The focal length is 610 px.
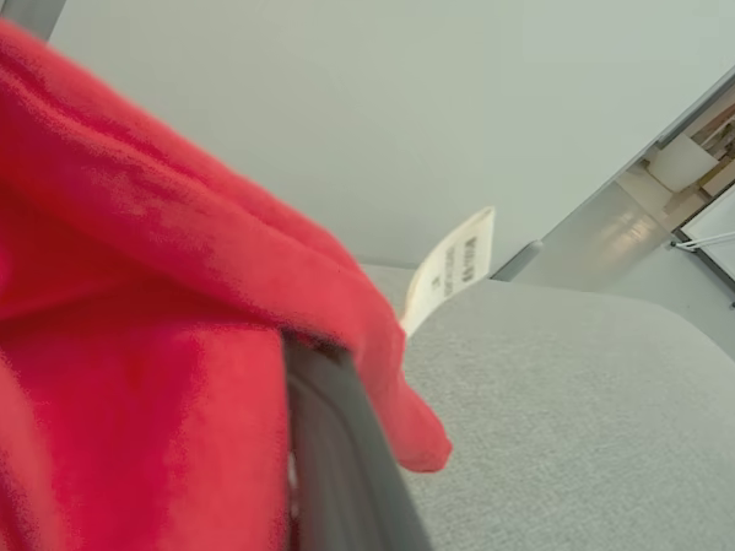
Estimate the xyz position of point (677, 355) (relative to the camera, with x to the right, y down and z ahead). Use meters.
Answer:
(0.319, 0.081, 0.707)

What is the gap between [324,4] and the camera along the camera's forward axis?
1.736 ft

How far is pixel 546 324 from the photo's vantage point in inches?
20.87

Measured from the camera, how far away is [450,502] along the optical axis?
0.29m

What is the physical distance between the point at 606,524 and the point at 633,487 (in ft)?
0.19

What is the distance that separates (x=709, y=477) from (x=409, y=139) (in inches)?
17.68

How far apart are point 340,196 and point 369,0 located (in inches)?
10.78

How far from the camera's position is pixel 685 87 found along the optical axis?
1.01 meters

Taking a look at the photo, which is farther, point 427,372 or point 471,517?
point 427,372

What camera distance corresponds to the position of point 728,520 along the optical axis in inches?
18.28

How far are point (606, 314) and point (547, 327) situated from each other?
0.16 m

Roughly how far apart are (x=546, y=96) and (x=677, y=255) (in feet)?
10.36

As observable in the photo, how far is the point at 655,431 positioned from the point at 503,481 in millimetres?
227

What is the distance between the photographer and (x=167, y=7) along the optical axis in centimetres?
45.0

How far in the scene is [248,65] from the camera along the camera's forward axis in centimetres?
53.9

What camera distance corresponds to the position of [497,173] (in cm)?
92.3

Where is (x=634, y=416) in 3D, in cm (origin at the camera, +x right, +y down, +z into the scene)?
(19.3, 10.2, 49.5)

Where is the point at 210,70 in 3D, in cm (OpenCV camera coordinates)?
(-14.1, -18.7, 52.0)

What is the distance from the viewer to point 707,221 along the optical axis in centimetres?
360.2
